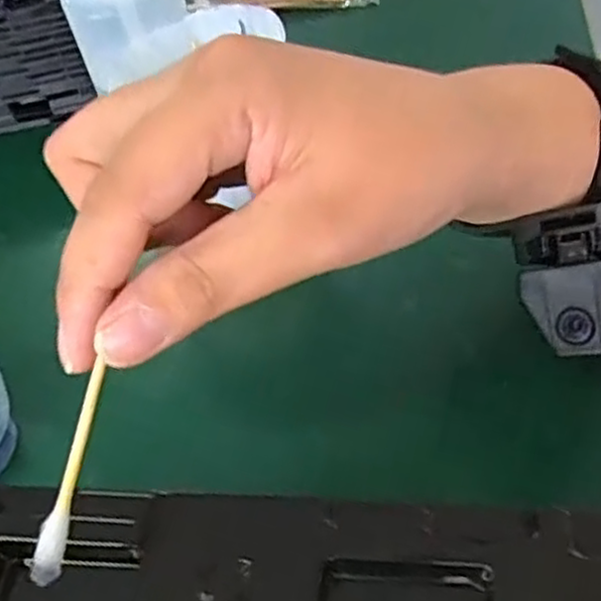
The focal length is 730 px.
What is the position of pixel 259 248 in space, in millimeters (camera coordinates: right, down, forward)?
(-10, -13, 174)

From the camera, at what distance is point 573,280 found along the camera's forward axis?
0.220 m

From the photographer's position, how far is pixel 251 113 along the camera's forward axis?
0.170 metres

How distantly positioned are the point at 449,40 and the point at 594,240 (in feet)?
1.467

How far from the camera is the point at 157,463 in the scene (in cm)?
31.4

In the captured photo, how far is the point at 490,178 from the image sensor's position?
0.651ft

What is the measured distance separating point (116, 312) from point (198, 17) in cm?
23.7

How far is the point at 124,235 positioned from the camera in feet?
0.566

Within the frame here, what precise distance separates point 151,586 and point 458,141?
5.51 inches

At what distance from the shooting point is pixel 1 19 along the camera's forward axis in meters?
0.414

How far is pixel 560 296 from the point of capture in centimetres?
22.3

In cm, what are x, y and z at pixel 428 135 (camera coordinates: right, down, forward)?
(3.3, -4.3, 18.5)

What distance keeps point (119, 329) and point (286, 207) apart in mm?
49

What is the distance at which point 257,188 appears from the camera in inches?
7.17

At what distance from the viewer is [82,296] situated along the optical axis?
177mm

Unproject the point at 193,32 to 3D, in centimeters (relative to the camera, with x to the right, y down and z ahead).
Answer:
(-5.4, -13.8, 36.8)
